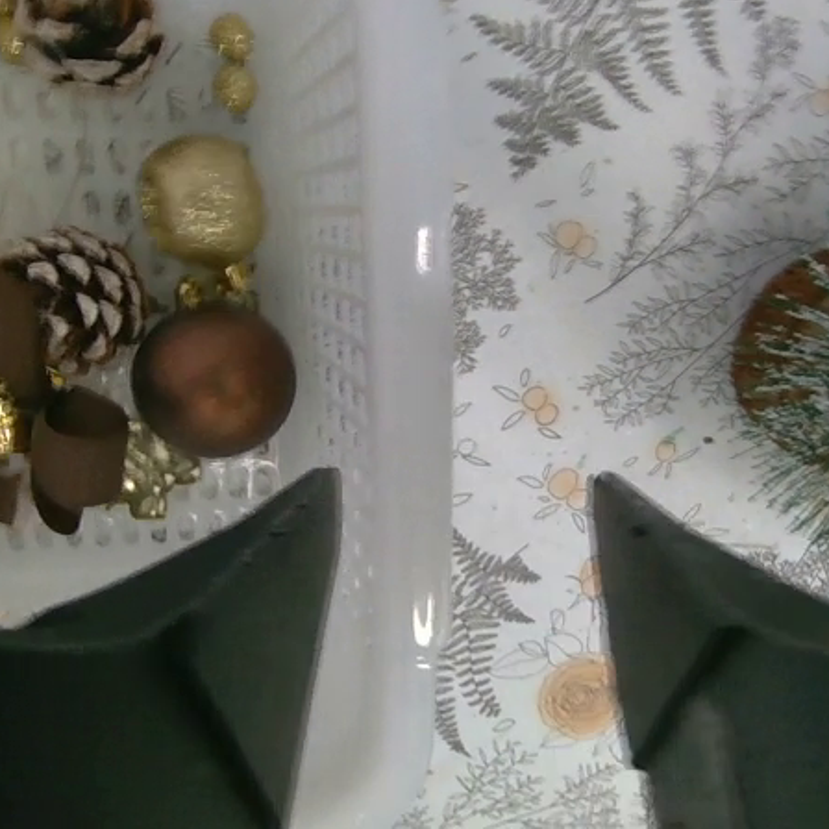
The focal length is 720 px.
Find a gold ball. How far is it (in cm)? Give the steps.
Pixel: (200, 200)
Edge pixels: (201, 136), (201, 263)
Span in the image = 263 - 136 = 127 px
Real span ~ 3.6 cm
Distance = focal length * real span / span in the image = 720 * 3.6 / 127 = 20.4 cm
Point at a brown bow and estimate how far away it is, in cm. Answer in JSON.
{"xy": [23, 402], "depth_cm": 19.7}
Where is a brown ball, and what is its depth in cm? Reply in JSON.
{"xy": [213, 378], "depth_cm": 20.7}
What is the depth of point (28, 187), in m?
0.229
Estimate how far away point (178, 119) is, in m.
0.231
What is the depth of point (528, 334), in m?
0.266
